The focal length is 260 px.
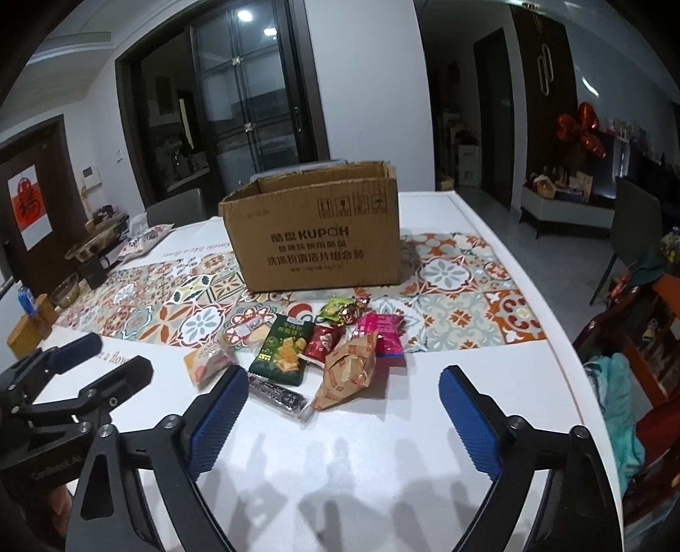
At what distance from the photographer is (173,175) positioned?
2.383 meters

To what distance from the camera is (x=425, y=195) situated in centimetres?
68.3

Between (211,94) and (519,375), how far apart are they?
2007mm

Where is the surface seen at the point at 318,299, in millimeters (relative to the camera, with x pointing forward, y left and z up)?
(367, 36, -10)

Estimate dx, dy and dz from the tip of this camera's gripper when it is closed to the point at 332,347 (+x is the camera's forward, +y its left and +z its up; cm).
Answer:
(15.3, 1.4, -2.4)

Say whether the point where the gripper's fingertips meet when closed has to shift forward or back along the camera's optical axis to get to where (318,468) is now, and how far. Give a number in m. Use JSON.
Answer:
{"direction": "forward", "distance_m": 0.053}

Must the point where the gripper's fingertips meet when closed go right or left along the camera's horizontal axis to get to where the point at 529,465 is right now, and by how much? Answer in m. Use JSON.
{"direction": "right", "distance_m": 0.051}

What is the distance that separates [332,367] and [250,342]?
132 mm

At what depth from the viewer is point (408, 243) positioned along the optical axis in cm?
46.3

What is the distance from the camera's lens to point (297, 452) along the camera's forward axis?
0.197 m

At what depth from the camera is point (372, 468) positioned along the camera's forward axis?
0.178 m

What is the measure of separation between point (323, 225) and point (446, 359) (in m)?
0.211

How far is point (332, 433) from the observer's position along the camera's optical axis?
0.209 m

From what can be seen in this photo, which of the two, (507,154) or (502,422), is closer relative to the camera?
(502,422)

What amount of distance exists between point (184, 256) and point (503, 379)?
718mm

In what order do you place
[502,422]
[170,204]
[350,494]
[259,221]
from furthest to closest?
[170,204], [259,221], [350,494], [502,422]

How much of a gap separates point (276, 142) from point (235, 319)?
58.14 inches

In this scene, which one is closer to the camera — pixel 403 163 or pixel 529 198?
pixel 403 163

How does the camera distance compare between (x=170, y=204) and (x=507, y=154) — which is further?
(x=507, y=154)

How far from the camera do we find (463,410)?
85mm

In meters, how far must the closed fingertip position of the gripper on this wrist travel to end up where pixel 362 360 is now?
0.081

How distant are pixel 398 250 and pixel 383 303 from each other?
71 mm

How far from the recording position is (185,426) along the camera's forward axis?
6.5cm

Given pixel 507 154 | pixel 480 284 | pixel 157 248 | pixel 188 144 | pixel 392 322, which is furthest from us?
pixel 188 144

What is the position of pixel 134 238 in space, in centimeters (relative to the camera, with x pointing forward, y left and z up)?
(68.4, 73.1, 18.7)

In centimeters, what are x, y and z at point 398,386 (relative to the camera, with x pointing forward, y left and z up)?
(24.0, -5.3, -9.2)

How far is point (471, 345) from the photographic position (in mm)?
261
